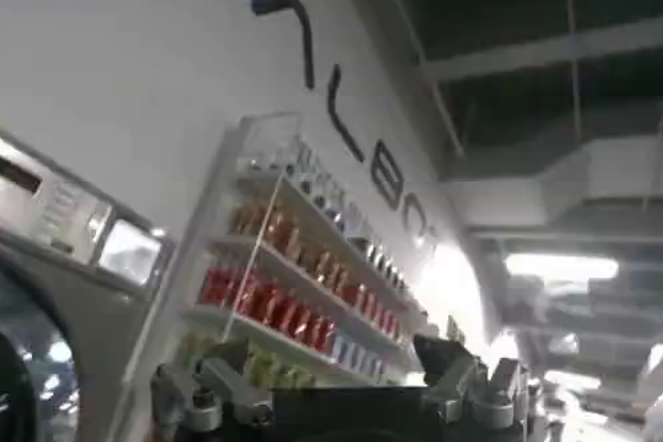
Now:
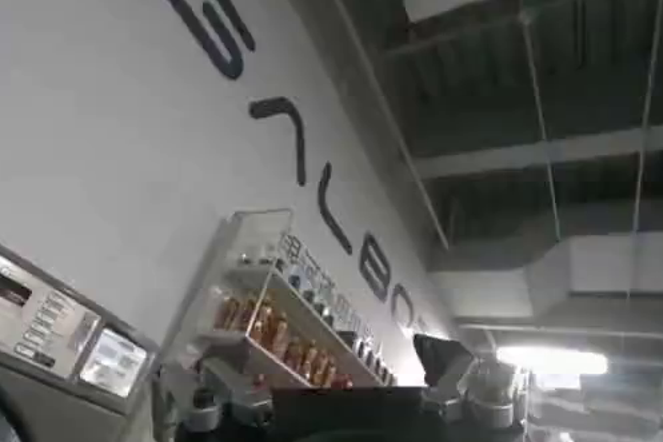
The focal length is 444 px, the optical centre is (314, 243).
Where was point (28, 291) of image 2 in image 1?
[38, 179]
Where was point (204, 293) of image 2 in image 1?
[216, 199]
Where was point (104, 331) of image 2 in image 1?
[118, 222]
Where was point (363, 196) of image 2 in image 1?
[375, 101]
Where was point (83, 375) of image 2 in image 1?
[101, 262]
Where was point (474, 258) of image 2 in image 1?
[489, 165]
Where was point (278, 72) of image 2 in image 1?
out of view
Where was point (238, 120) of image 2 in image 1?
[241, 18]
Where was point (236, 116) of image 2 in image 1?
[240, 13]
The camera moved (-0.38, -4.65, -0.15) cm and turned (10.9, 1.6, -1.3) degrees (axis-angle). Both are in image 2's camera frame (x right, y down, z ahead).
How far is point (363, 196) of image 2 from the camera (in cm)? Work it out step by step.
Match in image 1: (375, 101)
Lens distortion: small
With the camera's turn undone = (375, 101) rotated by (-10.9, -1.6, 1.3) degrees = (362, 191)
Parallax in y = 191 - 196 = -5 px, too small to triangulate
Depth by eye ≈ 370.8 cm
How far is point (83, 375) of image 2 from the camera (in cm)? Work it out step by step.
Match in image 1: (101, 262)
Lens distortion: small
With the camera's turn undone = (101, 262) rotated by (-10.9, -1.6, 1.3) degrees = (78, 344)
Parallax in y = 344 - 375 = -31 px
Pixels from centre = 344 - 243 = 101 px
Depth = (focal length · move down - pixels from centre · move ahead) / parallax = (444 · (-4.65) - 101 · (-0.15)) / (-31) = (-2064.6 - (-15.15)) / (-31) = -2049.45 / (-31) = 66.1 cm
